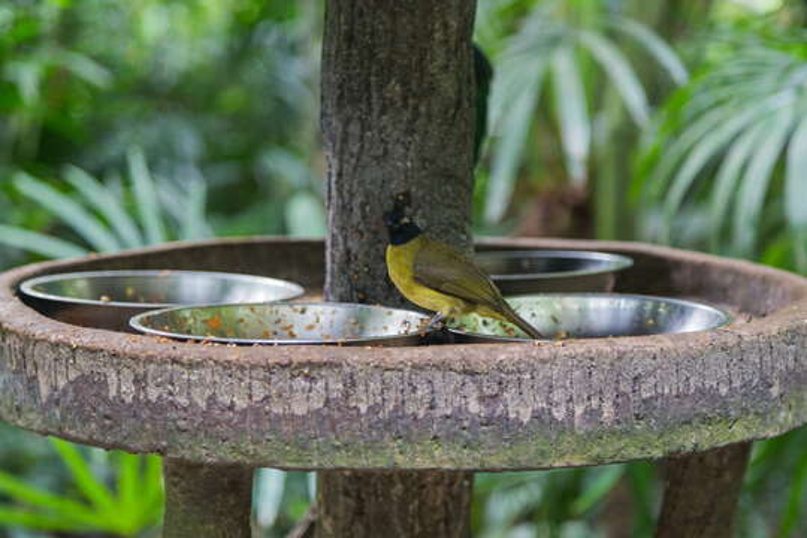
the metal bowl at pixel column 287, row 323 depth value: 1.4 metres
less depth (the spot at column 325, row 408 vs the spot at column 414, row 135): The spot at column 325, row 408
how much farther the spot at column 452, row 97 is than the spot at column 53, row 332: 0.2 metres
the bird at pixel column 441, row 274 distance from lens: 1.4 metres
